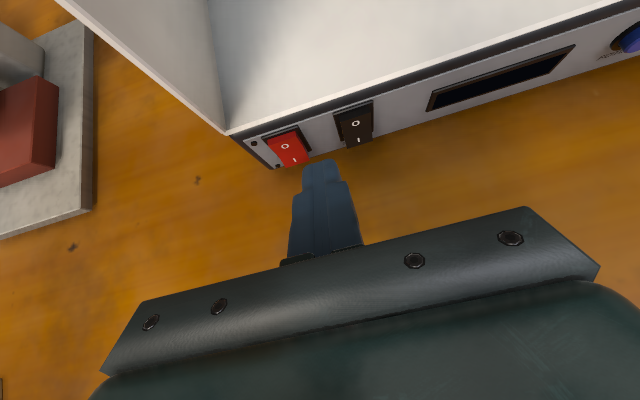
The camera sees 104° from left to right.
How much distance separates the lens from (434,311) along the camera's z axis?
4.8cm

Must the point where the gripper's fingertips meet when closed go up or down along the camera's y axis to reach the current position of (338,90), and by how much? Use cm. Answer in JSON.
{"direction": "up", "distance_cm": 4.3}

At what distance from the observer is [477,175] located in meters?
0.179

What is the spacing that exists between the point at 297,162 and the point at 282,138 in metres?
0.028

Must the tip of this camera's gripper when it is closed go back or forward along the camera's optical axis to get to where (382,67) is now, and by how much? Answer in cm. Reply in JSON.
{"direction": "back", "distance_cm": 2.2}

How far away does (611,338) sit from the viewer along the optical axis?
0.119ft

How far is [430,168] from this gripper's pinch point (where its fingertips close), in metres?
0.088

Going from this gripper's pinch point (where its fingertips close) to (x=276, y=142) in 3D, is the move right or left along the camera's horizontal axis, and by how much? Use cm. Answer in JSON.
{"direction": "left", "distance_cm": 2.8}

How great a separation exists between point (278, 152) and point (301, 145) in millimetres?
16

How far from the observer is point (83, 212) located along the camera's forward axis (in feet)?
0.798

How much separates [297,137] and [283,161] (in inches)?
1.02

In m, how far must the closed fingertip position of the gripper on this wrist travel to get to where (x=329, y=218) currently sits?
0.057

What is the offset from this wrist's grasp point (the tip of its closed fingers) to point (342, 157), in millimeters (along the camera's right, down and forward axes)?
(17, -20, 51)

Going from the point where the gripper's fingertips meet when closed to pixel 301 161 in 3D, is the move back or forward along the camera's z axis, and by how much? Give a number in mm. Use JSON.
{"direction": "forward", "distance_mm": 23}

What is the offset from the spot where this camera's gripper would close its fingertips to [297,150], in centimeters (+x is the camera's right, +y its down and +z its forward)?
(-1.6, -1.8, 1.3)

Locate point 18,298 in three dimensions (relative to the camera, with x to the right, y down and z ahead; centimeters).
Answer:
(-28.9, 9.4, 24.1)

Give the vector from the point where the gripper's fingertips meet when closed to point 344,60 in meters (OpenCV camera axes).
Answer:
(0.012, -0.061, -0.016)

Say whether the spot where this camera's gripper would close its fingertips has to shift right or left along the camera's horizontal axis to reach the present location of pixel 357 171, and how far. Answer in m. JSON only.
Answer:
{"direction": "right", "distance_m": 0.028}

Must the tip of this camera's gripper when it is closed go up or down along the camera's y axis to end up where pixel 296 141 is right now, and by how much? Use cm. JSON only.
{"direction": "up", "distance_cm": 2.1}

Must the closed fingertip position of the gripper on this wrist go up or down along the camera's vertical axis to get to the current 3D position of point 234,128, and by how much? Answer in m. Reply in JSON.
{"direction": "up", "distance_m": 0.026}
